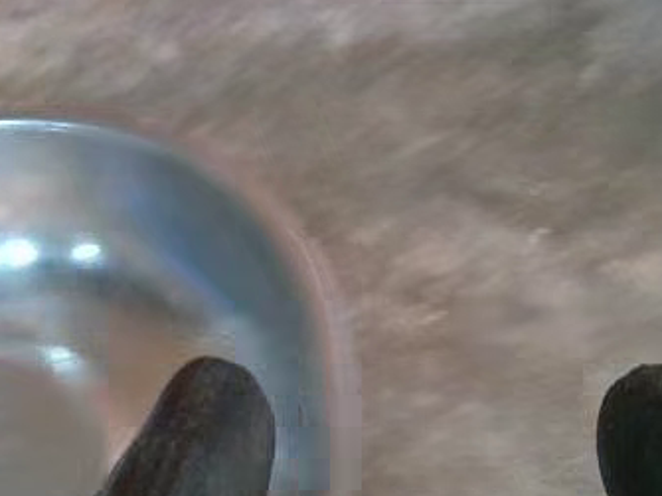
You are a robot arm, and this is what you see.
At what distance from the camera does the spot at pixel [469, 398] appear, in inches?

5.7 inches

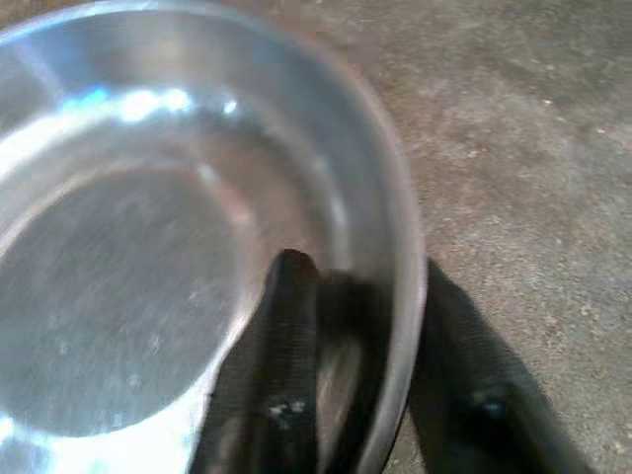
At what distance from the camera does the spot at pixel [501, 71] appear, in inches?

5.4 inches

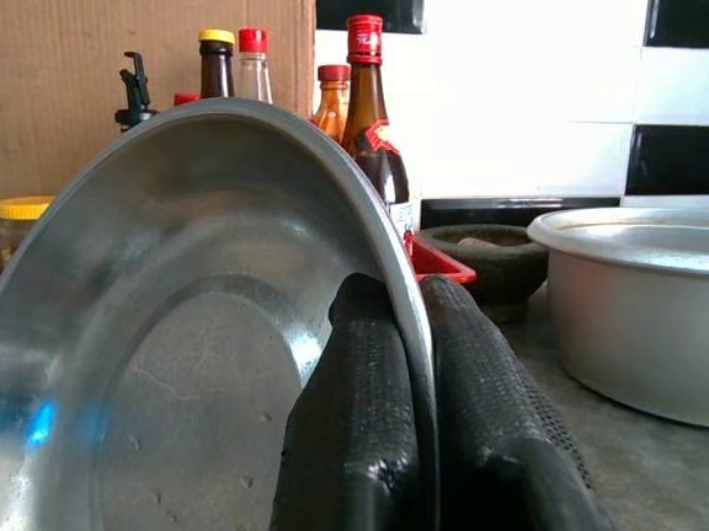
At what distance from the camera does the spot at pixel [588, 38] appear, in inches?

24.4 inches

